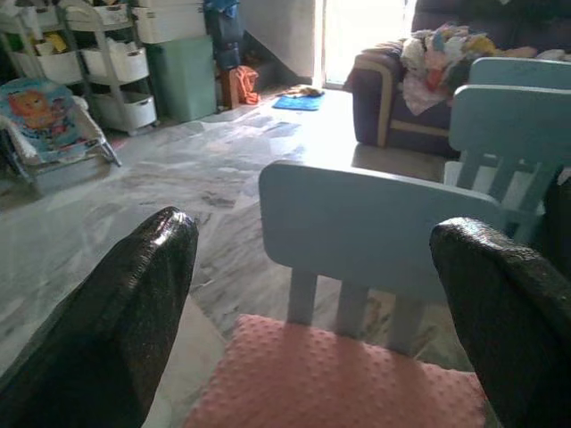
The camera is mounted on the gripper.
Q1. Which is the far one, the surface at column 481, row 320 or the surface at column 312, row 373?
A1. the surface at column 312, row 373

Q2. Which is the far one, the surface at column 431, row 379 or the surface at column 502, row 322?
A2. the surface at column 431, row 379

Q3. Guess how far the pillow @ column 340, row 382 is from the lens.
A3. 549 mm

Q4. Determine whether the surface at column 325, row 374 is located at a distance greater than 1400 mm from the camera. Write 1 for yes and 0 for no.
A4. 0

